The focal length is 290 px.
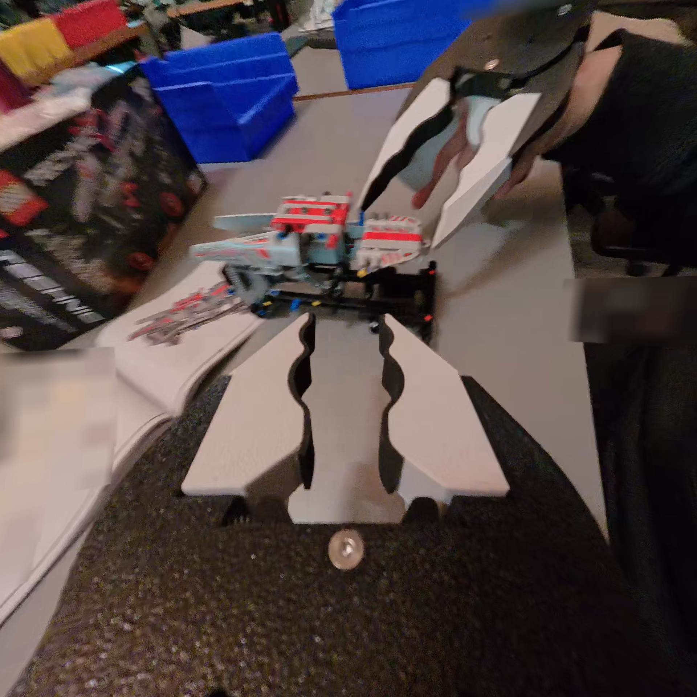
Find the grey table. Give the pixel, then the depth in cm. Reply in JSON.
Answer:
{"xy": [509, 396], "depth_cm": 19.4}

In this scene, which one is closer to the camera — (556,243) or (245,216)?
(245,216)

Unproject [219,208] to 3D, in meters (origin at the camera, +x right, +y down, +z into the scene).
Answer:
(-0.178, -0.193, 0.401)

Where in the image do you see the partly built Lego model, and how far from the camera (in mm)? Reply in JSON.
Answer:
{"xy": [320, 256], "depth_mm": 205}

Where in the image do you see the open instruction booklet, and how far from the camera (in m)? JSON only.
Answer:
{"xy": [169, 358], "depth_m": 0.249}

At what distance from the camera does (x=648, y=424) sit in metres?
0.18

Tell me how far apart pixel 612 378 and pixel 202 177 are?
0.55 metres

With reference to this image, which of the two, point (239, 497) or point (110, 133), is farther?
point (110, 133)

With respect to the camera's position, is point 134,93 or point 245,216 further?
point 134,93

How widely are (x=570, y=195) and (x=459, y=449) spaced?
133.8 cm

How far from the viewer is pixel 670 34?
0.66m

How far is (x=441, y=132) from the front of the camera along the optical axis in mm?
227

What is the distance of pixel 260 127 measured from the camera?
460 millimetres

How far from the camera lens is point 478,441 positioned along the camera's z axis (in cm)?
7.4

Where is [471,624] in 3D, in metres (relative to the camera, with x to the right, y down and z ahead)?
(0.018, 0.040, 0.042)

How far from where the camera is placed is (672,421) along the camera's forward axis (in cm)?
17.3

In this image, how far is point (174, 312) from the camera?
0.957ft

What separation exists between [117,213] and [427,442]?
0.39m

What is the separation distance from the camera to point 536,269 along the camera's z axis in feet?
0.81
